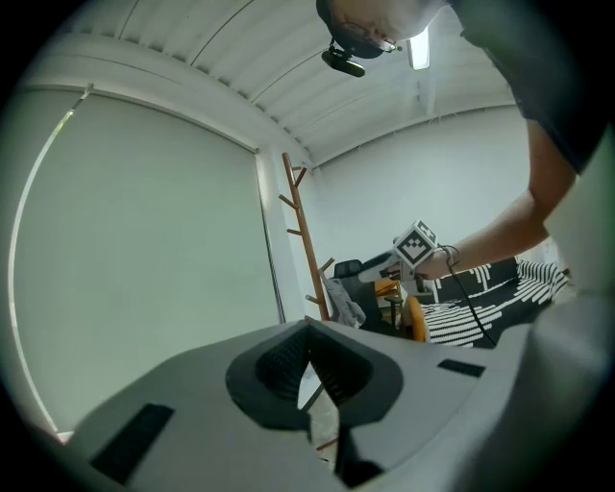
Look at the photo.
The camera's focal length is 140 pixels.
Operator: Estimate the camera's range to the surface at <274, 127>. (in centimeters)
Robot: 154
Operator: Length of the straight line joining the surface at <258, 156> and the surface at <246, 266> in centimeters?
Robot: 138
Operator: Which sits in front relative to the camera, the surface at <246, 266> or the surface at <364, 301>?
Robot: surface at <246, 266>
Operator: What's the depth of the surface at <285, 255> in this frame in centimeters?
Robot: 132
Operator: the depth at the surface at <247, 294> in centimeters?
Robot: 106
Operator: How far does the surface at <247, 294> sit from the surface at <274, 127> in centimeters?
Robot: 197
